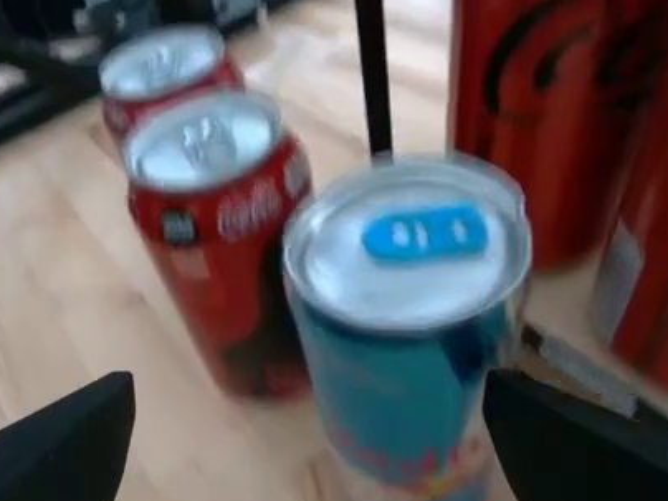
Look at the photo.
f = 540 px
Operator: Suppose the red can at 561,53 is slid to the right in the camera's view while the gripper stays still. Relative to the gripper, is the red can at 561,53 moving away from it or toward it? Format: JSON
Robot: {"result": "away from it"}
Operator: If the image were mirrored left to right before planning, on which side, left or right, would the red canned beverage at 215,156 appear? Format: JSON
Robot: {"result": "right"}
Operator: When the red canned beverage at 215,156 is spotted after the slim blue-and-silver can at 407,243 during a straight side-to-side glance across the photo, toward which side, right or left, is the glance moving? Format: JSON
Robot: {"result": "left"}
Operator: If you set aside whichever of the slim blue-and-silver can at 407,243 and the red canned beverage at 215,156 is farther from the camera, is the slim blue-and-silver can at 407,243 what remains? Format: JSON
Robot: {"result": "yes"}
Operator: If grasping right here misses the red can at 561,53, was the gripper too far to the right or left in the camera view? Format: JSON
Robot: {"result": "left"}
